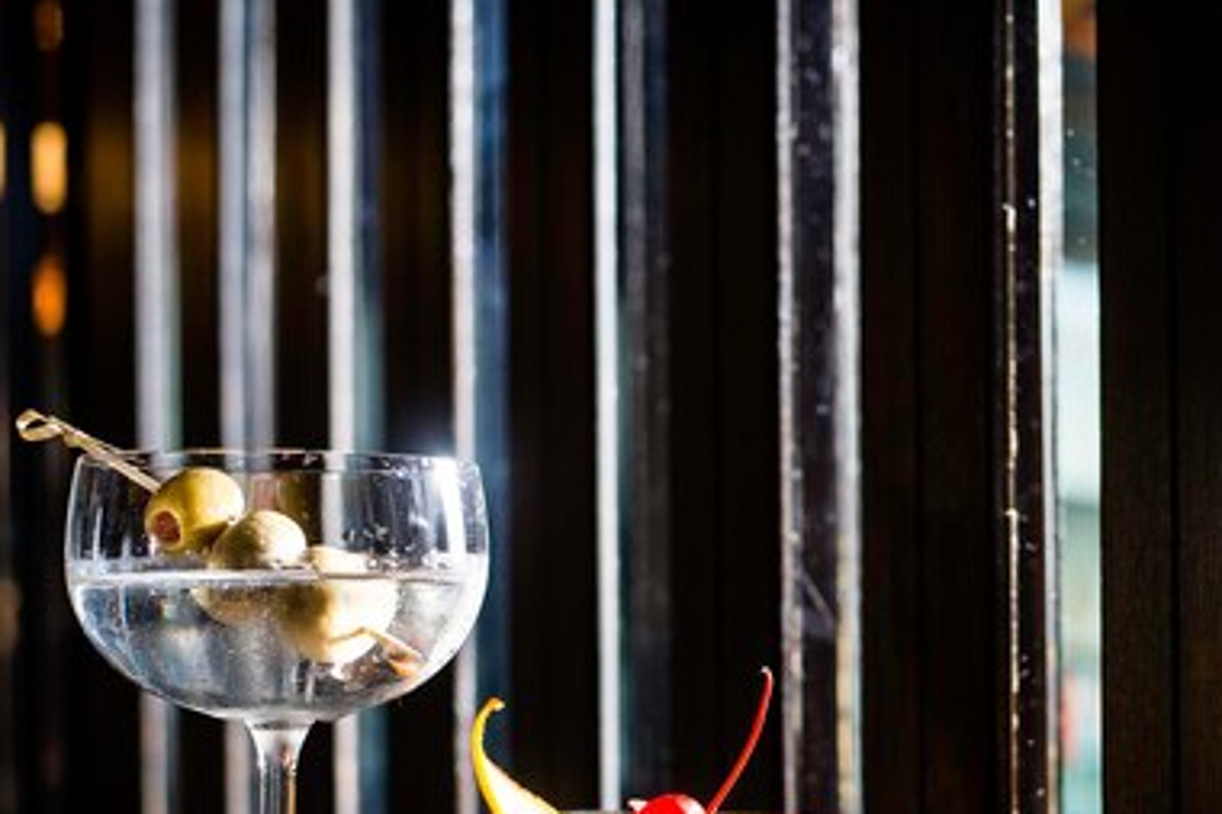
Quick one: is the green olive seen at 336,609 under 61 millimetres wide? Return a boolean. true
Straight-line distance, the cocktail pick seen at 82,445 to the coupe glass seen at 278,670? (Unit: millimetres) 71
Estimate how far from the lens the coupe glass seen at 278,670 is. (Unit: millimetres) 906
